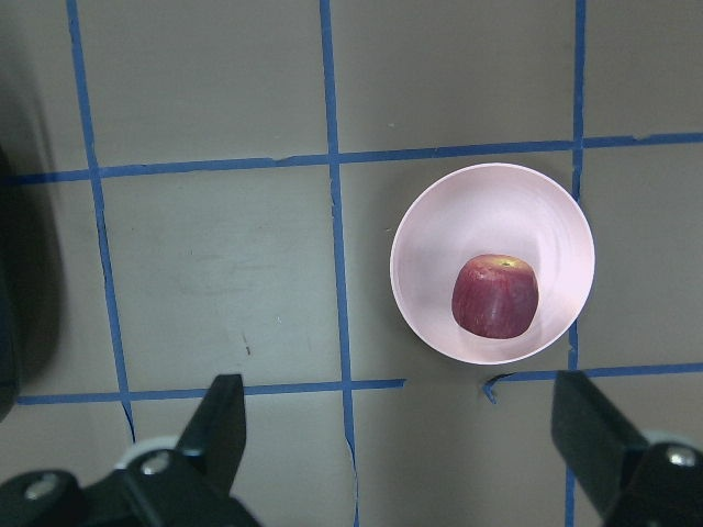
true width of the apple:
0.075 m
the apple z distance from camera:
0.447 m
